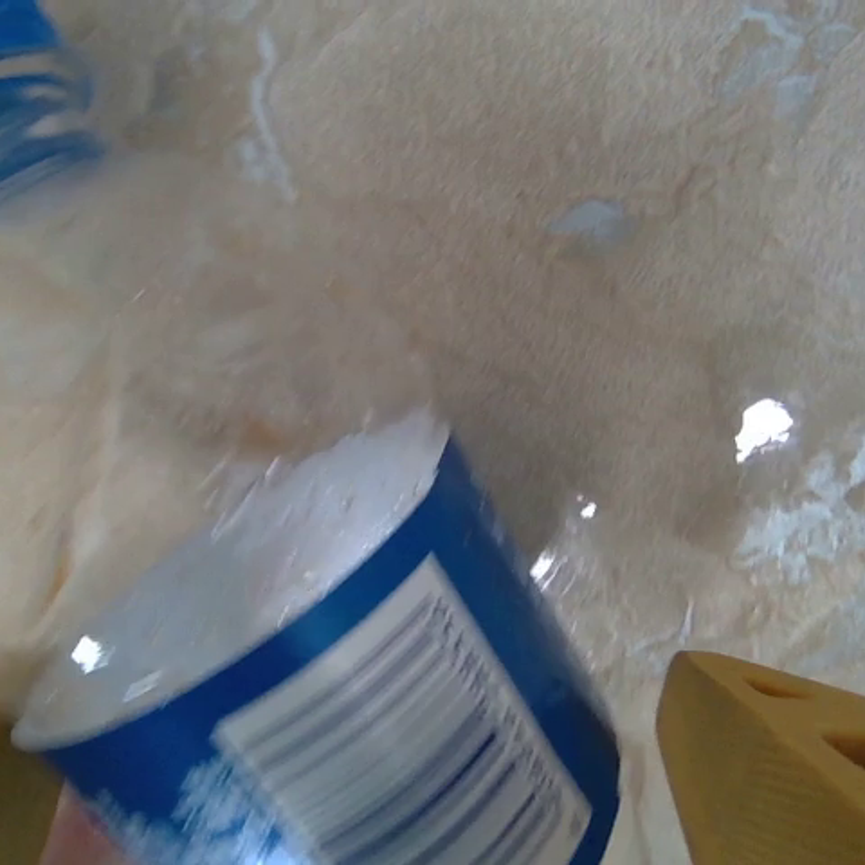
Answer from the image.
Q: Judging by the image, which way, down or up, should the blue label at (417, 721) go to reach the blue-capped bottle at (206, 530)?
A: up
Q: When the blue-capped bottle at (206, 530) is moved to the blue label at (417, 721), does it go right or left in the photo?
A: right
